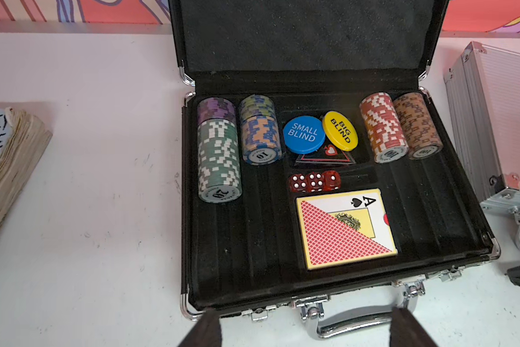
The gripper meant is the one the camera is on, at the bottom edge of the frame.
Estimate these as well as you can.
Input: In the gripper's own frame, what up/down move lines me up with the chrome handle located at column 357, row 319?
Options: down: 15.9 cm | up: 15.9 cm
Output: down: 15.9 cm
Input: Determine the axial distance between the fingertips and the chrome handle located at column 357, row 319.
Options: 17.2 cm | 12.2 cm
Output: 12.2 cm
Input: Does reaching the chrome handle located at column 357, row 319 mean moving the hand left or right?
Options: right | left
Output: right
